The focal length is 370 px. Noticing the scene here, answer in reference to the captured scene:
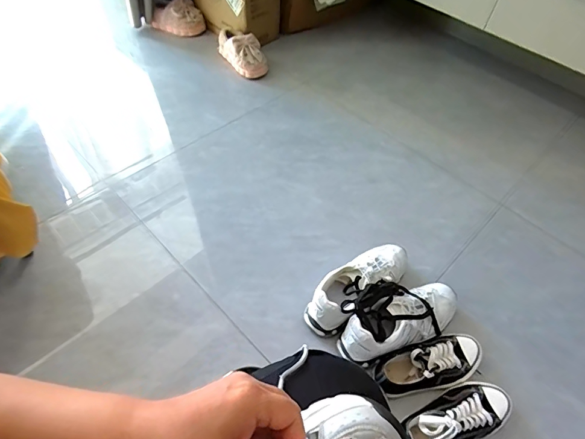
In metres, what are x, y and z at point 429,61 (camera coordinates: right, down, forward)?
(0.591, -0.679, 1.607)

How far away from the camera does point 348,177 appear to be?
111.0cm

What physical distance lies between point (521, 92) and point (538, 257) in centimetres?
76.6

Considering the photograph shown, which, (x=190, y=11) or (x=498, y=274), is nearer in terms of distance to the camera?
(x=498, y=274)

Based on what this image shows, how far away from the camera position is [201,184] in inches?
41.71

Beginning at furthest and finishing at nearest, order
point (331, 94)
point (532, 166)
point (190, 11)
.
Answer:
1. point (190, 11)
2. point (331, 94)
3. point (532, 166)

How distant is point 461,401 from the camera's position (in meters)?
0.722

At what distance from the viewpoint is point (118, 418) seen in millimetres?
240

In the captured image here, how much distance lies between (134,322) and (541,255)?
1.041 metres

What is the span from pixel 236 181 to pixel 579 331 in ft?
3.055

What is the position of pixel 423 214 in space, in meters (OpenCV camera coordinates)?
(0.366, -0.014, 1.040)

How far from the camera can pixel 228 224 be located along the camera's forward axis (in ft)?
3.209

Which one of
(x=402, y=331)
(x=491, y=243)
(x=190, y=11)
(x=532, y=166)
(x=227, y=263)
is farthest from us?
(x=190, y=11)

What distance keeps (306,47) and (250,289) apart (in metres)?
1.209

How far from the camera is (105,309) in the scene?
84.1cm

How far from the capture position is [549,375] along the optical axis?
2.625 feet

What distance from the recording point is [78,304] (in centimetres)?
84.2

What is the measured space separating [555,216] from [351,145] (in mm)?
635

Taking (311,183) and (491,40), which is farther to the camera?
(491,40)

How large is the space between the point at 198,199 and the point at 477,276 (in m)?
0.753

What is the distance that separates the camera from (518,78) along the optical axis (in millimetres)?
1449

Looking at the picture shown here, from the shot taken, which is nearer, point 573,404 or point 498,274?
point 573,404

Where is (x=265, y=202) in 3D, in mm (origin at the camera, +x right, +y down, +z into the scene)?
(-74, -47, 1030)
